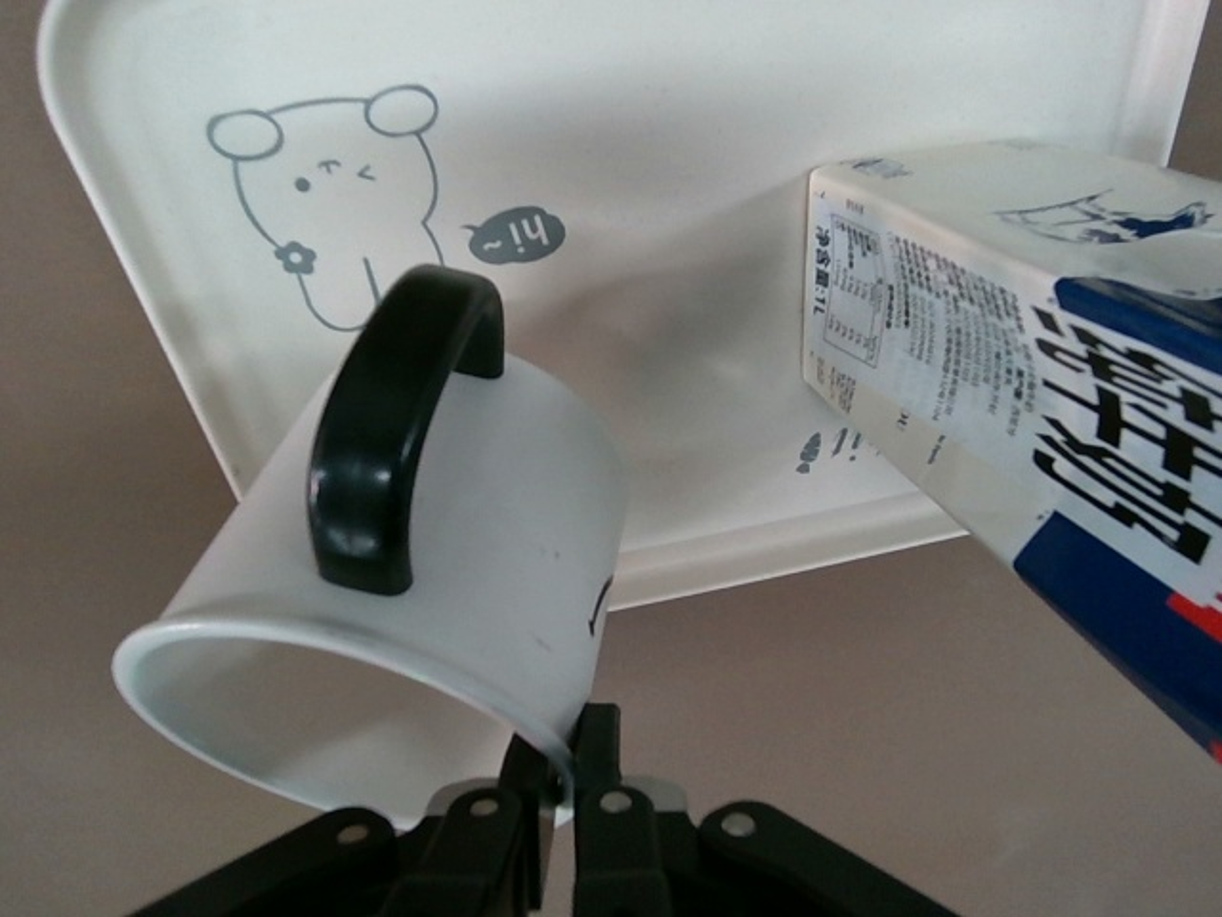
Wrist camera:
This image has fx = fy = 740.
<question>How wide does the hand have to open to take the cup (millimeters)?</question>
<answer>Approx. 77 mm</answer>
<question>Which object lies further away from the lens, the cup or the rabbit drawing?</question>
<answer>The rabbit drawing</answer>
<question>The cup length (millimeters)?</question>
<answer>Approx. 114 mm</answer>
